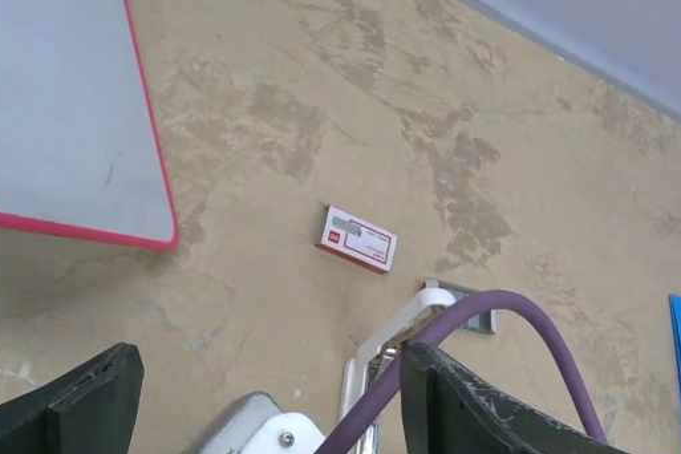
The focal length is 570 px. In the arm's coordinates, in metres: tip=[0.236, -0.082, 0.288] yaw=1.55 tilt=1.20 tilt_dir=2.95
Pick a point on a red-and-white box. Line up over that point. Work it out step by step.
Red-and-white box: pixel (355, 240)
Where the gripper would land: (125, 419)
Offset right in the picture ≈ 0.172 m
Offset up in the picture ≈ 0.152 m
Picture right, in the arm's axes = (cos(yaw), sin(yaw)) = (cos(1.55), sin(1.55)) = (0.021, 1.000)
Picture up, in the arm's axes = (-sin(yaw), cos(yaw)) = (-1.000, 0.021)
Move = offset right × picture right + offset up × picture up = 0.172 × (0.021, 1.000) + 0.152 × (-1.000, 0.021) = (-0.148, 0.175) m
Target = tip + move = (0.236, -0.082) + (-0.148, 0.175) = (0.088, 0.093) m
Length of the move = √((-0.148)² + 0.175²) = 0.229 m
Already lined up (within 0.02 m)? 0.229 ≥ 0.02, so no
